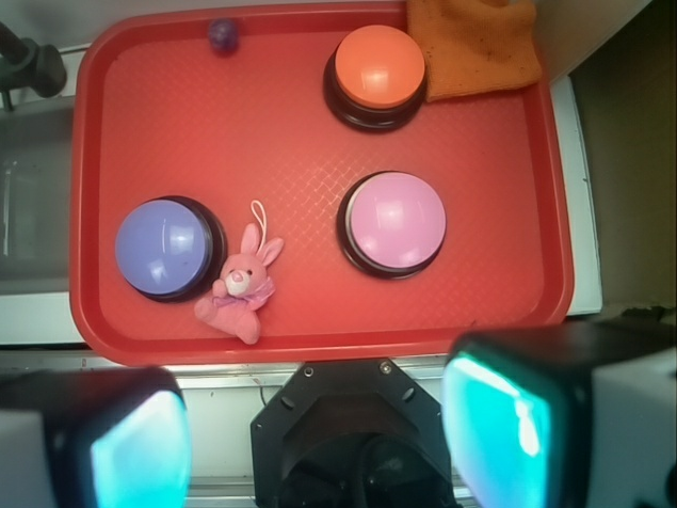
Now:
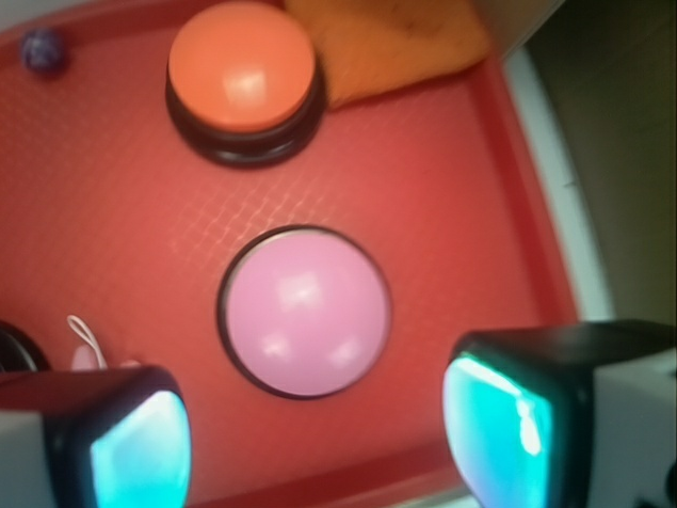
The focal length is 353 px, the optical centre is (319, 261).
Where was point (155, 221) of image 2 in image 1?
[305, 156]
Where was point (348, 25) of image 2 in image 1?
[448, 47]
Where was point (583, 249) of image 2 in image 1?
[587, 226]
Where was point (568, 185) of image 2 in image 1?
[584, 179]
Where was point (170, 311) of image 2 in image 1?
[306, 212]
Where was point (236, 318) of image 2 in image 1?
[356, 215]
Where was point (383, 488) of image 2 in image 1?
[421, 342]
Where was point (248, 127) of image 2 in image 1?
[378, 106]
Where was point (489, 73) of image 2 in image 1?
[539, 92]
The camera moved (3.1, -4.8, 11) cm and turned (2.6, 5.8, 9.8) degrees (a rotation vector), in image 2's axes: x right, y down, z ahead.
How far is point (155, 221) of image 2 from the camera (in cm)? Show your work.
Match in image 1: (305, 156)
Lens distortion: small
Corrected for the turn = (305, 156) rotated by (-2.6, -5.8, -9.8) degrees = (253, 179)
Shift in x = 253 - 155 = 98 px
Pixels from centre = 253 - 319 = -66 px
Depth = (focal length · move right - pixels from centre · move ahead) / shift = (353 · 3.1 - (-66) · 11) / 98 = (1094.3 - (-726)) / 98 = 1820.3 / 98 = 18.6 cm
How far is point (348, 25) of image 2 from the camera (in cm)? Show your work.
Match in image 1: (448, 47)
Lens distortion: too large to triangulate
Estimated depth ≈ 18.9 cm
